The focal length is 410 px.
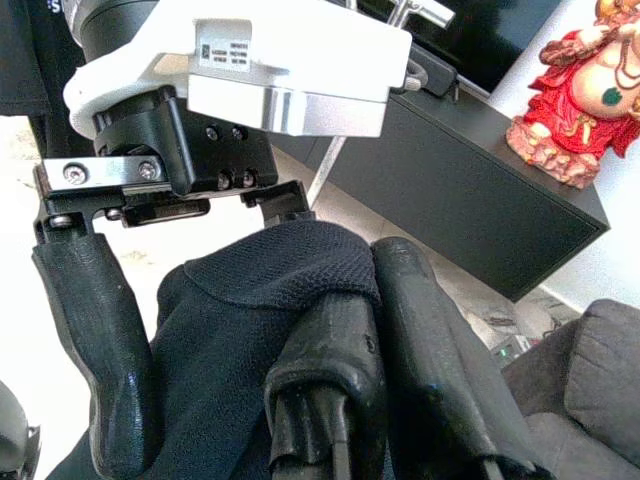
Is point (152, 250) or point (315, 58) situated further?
point (152, 250)

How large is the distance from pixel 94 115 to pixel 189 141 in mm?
36

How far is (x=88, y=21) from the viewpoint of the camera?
13.3cm

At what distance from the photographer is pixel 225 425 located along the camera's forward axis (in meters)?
0.091

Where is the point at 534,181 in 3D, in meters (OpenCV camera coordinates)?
(0.533, -0.138, 0.996)

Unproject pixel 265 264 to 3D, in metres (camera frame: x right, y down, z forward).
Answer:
(-0.013, 0.006, 0.093)

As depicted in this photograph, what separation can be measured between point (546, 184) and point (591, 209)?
131 mm

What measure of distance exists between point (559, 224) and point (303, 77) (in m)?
1.110

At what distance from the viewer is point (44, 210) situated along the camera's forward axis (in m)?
0.108

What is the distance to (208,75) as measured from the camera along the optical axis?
0.090 m

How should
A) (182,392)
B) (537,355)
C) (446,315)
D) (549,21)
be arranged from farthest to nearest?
(549,21) → (537,355) → (182,392) → (446,315)

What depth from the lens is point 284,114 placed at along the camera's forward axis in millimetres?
81

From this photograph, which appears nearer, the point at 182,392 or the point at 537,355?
the point at 182,392

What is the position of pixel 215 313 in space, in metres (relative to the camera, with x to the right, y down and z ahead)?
(-0.024, 0.017, 0.090)

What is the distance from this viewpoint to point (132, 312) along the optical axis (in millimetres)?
115

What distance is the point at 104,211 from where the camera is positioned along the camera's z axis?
0.120 metres

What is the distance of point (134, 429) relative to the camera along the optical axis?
0.101 m

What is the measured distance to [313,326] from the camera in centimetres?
6.6

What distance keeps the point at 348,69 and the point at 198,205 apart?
0.086 meters

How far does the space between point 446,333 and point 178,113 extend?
9.5 centimetres

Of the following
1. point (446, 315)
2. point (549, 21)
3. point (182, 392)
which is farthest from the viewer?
point (549, 21)
